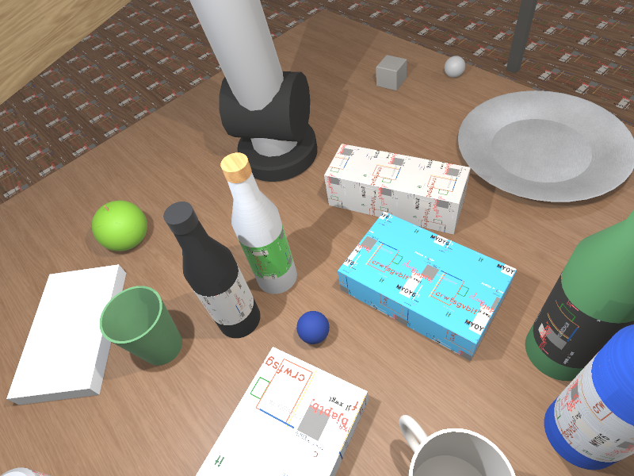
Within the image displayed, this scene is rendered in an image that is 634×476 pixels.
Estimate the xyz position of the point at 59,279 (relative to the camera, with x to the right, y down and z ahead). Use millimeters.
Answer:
(-393, 63, 683)

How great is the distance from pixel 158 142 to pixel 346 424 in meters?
0.67

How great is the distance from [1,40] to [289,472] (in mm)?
2698

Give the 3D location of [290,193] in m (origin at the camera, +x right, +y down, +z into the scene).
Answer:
(-0.045, -0.075, 0.764)

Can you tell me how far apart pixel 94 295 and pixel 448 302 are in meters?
0.50

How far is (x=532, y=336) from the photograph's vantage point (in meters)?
0.53

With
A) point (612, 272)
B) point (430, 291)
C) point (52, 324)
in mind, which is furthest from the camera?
point (52, 324)

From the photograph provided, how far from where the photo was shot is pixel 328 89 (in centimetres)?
93.0

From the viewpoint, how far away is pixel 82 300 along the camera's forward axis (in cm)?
65.4

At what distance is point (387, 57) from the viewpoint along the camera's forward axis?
35.12 inches

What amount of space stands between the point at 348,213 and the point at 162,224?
1.038 ft

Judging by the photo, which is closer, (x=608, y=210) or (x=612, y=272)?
(x=612, y=272)

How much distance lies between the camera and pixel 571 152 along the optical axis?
73.1 cm

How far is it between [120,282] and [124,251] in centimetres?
6.9

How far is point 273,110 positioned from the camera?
68.5cm

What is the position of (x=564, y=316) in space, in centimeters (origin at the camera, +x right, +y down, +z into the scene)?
(24.4, 7.7, 44.2)

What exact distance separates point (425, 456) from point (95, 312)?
18.78 inches

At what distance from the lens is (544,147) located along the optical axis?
746mm

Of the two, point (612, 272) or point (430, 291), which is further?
point (430, 291)

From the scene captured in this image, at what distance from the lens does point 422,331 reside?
0.57m

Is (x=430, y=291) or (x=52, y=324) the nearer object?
(x=430, y=291)

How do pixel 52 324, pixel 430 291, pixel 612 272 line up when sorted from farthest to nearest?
pixel 52 324 → pixel 430 291 → pixel 612 272

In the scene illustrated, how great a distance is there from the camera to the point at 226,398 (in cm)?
56.4
